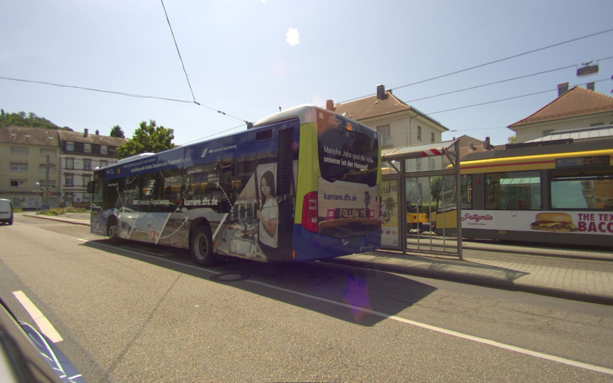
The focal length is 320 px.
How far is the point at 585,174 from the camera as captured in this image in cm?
1106

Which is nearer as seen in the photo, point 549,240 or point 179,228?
point 179,228

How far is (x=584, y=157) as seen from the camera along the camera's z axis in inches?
370

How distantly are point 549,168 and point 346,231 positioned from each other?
8.16 m

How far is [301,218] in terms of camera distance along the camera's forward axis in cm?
526

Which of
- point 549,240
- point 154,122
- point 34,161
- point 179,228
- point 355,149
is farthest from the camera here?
point 34,161

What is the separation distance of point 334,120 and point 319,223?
6.00 ft

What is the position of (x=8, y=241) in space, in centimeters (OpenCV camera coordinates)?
(-1211, 203, 1314)

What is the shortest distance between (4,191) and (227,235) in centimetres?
7356

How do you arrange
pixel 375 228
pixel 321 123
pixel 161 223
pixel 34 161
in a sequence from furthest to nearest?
pixel 34 161 → pixel 161 223 → pixel 375 228 → pixel 321 123

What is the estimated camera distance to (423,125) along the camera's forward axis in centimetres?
3395

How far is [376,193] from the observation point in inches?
264

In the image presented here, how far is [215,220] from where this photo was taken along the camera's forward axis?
22.6 ft

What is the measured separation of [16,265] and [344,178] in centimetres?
800

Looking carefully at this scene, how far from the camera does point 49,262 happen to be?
798cm

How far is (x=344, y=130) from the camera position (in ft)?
19.4

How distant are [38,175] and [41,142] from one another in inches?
249

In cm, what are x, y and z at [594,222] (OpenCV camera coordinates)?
(844, 89, 917)

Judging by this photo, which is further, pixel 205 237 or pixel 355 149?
pixel 205 237

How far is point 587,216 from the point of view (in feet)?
30.4

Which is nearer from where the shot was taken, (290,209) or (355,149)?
(290,209)

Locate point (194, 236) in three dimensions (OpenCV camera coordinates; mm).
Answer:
(-2552, 1053, 7582)

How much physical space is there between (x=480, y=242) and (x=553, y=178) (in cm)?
337
